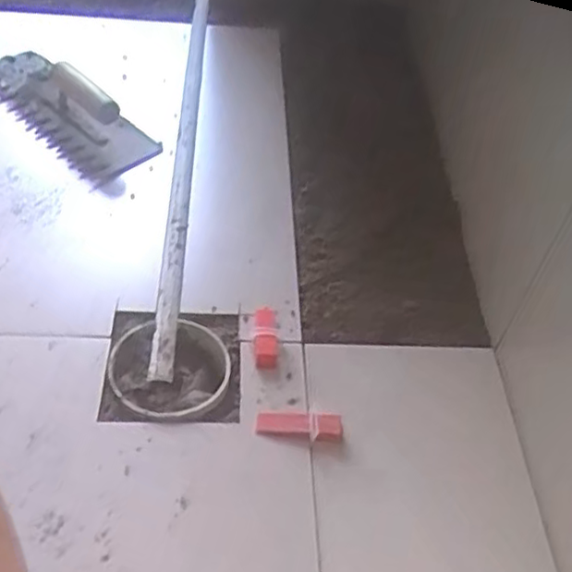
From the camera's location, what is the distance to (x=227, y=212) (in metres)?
1.222

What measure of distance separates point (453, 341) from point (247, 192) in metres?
0.541

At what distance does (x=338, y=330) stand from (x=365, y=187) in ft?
1.062

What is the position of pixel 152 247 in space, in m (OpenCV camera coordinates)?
(-0.138, -0.040, 0.702)

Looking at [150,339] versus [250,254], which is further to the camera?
[250,254]

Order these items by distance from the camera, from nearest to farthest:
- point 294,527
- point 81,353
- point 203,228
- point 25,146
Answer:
1. point 294,527
2. point 81,353
3. point 25,146
4. point 203,228

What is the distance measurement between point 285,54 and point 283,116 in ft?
0.345

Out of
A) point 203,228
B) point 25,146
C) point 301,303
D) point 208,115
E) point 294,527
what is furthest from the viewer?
point 203,228

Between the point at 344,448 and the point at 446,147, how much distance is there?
415mm

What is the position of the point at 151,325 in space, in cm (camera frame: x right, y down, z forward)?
(-12.7, 3.7, 64.2)

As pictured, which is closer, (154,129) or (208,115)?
(154,129)

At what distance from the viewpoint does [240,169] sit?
1126 millimetres

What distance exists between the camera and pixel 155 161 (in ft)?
2.555

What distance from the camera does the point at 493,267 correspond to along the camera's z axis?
1.055m

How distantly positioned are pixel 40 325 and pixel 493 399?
0.431 meters

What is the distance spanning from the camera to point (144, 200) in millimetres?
757

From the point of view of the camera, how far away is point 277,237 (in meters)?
1.122

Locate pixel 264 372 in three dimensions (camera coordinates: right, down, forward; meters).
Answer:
(-0.020, 0.080, 0.630)

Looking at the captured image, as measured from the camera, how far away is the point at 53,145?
0.771m

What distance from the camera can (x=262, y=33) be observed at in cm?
83.2

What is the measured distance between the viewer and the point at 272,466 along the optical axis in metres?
0.566

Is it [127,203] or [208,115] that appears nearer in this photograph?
[127,203]

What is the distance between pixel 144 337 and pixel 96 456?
12.7cm
